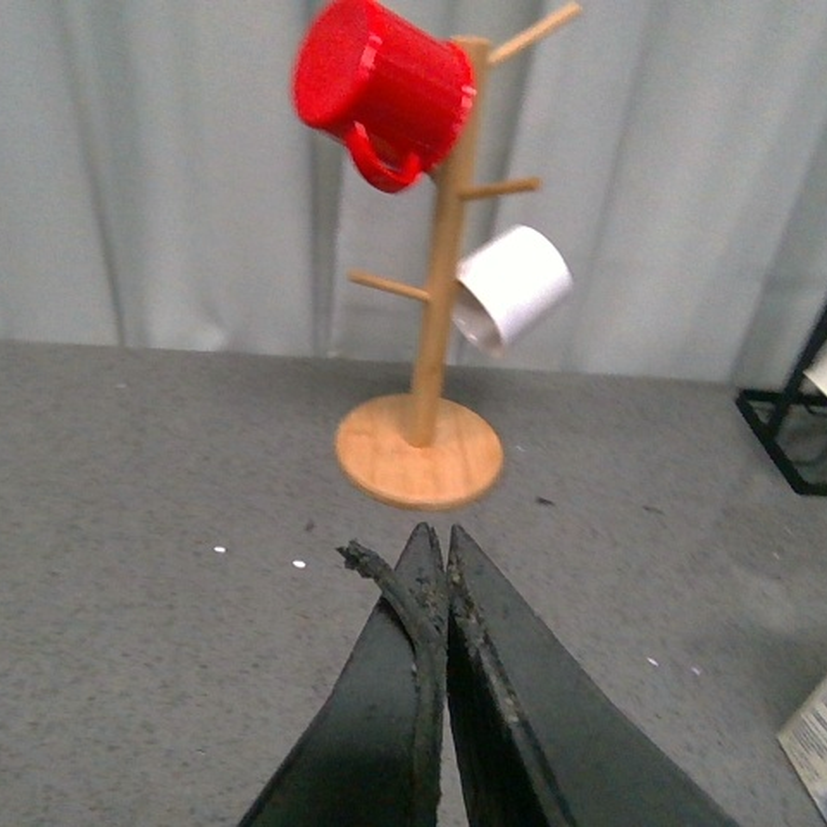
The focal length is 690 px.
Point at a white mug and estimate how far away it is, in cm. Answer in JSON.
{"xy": [514, 276], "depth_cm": 44.9}
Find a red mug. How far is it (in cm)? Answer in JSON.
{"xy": [388, 87], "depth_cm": 32.4}
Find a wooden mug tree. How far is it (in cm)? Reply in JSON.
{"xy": [414, 448], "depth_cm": 52.4}
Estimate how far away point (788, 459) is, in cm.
54.8
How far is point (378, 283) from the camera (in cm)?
41.8
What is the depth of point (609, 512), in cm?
50.0
